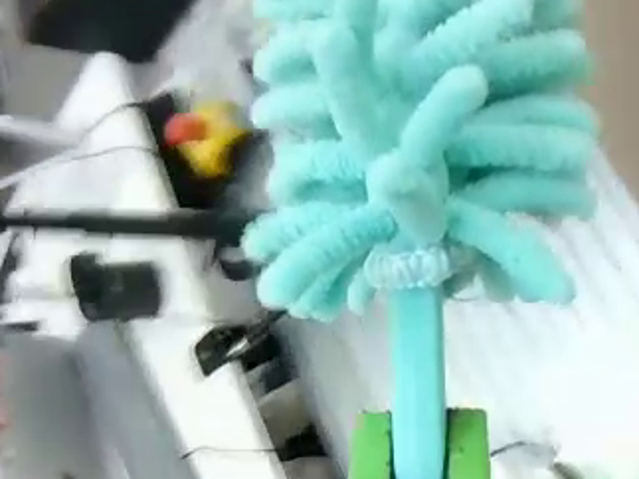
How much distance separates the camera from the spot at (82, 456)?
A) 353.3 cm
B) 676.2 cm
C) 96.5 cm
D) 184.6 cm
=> C)
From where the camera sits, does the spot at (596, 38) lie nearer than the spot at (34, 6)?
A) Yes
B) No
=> A)
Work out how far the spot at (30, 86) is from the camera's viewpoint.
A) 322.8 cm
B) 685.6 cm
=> A)
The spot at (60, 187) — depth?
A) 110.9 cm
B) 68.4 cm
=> A)
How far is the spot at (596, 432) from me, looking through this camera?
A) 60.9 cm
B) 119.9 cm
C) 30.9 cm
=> A)
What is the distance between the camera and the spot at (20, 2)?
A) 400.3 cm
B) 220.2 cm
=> B)
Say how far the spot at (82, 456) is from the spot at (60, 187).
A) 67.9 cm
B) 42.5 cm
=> B)
